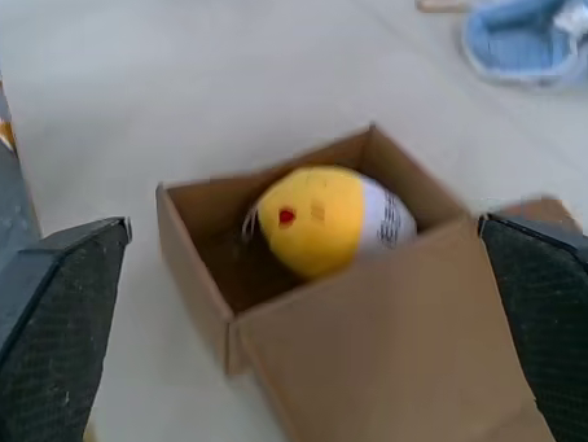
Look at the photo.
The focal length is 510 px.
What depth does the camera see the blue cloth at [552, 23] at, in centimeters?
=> 50 cm, roughly.
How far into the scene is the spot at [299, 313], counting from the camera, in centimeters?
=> Roughly 20 cm from the viewpoint.
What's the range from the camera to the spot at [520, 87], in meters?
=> It's roughly 0.50 m from the lens.
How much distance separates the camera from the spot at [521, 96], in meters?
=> It's 0.49 m away.
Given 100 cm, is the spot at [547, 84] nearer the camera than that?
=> Yep.
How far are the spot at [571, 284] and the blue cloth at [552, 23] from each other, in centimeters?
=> Around 52 cm, point to point.
